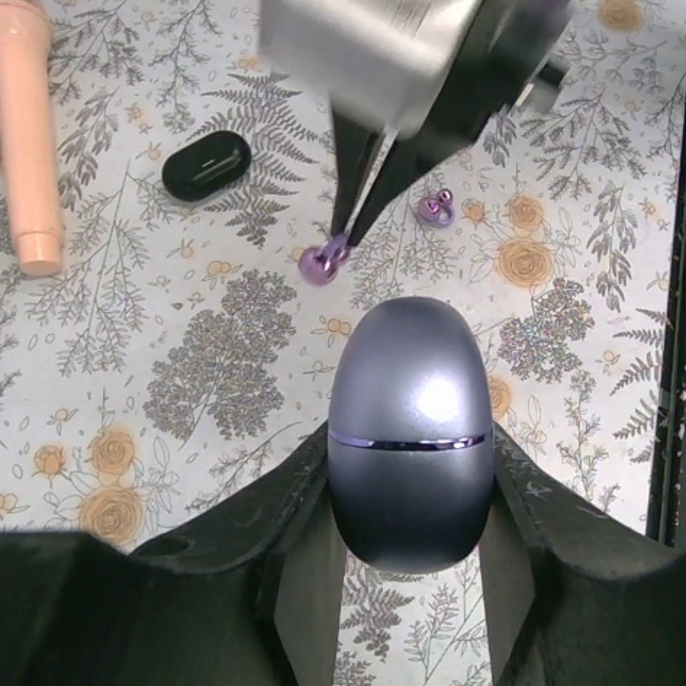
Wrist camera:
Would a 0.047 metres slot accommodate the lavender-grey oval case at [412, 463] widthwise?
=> Yes.
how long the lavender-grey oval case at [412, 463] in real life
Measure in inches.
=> 1.8 inches.
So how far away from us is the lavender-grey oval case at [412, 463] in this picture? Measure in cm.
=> 9.3 centimetres.
